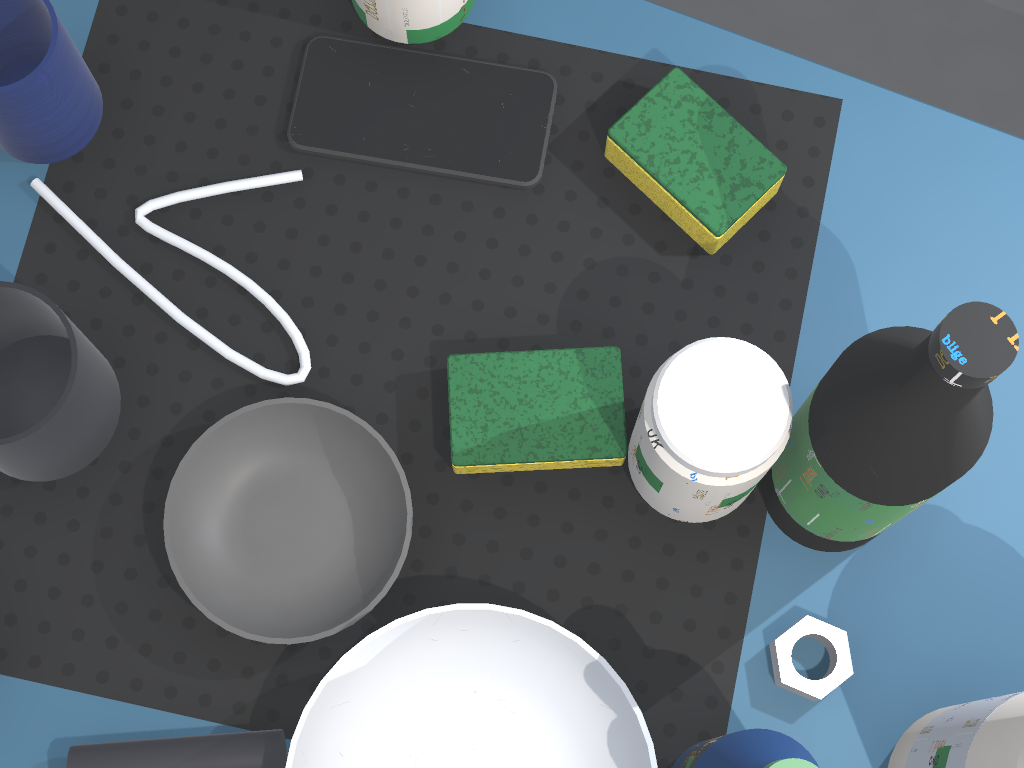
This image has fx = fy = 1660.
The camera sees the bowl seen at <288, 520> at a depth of 0.909 m.
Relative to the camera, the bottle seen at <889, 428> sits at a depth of 0.701 m.
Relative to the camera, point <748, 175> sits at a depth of 0.922 m.
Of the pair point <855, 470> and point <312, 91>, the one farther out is point <312, 91>.
